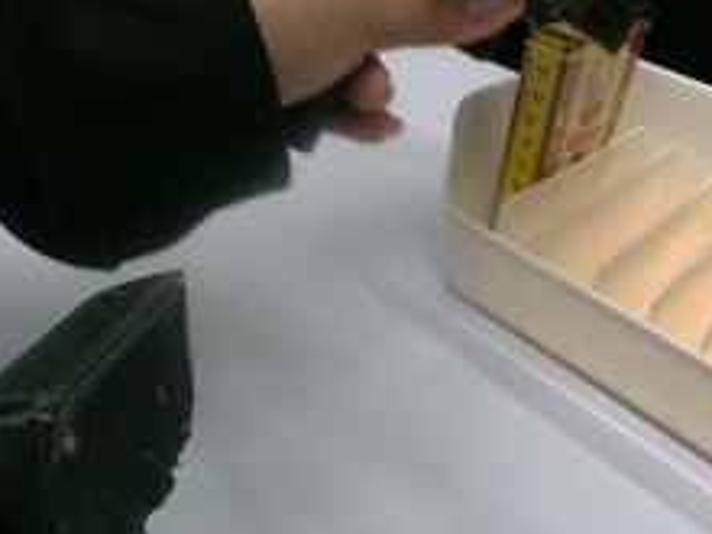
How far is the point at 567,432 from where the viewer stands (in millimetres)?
283

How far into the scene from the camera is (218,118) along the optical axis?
17.7 centimetres

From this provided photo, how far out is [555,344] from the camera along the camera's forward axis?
30.6 cm

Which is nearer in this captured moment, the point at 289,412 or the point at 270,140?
the point at 270,140

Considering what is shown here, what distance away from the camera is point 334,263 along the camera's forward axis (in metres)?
0.36

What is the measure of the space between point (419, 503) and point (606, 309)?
0.10 meters

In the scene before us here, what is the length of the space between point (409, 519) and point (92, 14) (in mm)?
188

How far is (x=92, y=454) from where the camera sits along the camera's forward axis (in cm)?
6.8

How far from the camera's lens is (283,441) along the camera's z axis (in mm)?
274

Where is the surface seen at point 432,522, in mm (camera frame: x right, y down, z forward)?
(27, 91, 248)

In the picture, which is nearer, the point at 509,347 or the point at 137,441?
the point at 137,441

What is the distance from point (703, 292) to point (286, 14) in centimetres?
20.3

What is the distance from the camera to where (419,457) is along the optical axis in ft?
0.89

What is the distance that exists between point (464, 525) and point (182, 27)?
0.611 ft

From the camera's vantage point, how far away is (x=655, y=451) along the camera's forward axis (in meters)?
0.28

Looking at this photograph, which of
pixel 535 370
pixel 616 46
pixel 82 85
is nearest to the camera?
pixel 82 85

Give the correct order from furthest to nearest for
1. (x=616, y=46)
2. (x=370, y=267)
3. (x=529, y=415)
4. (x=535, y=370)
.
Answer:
(x=370, y=267), (x=535, y=370), (x=529, y=415), (x=616, y=46)

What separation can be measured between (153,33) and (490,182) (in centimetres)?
21.6

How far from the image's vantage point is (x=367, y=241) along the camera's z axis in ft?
1.26

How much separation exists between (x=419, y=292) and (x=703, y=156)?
0.16 meters

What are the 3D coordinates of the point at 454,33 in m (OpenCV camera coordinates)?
(0.032, -0.075, 0.226)

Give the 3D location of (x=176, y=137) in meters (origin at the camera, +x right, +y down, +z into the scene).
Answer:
(-0.043, -0.031, 0.175)

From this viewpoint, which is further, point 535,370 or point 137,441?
point 535,370
